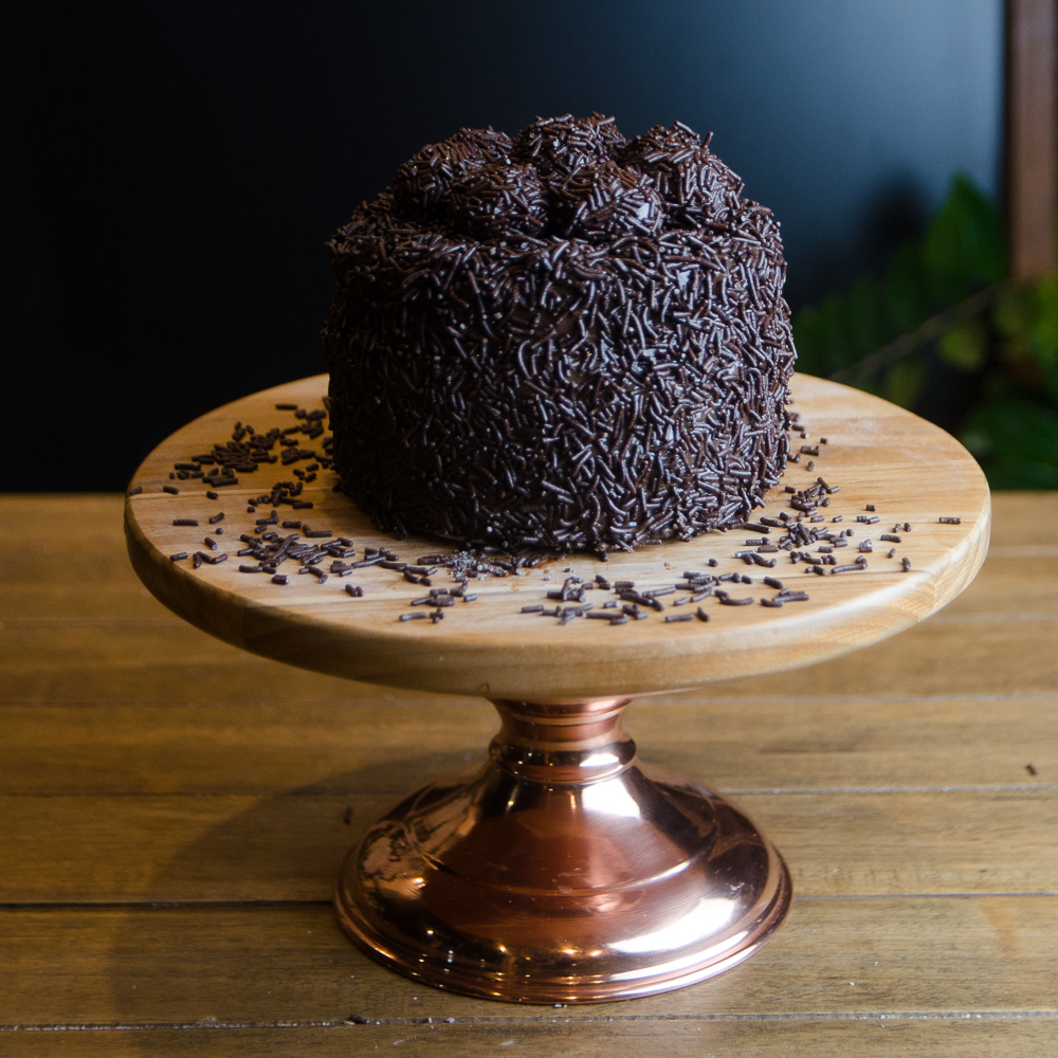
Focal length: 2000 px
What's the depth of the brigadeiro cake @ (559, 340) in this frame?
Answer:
Roughly 59.8cm.
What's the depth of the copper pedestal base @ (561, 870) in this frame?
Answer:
Roughly 68.0cm.
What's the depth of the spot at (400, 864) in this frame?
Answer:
Roughly 70.5cm.
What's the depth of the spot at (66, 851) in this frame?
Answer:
Roughly 73.8cm.
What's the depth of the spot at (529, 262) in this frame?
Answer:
Roughly 59.4cm.
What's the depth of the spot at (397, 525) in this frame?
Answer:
Roughly 63.2cm.
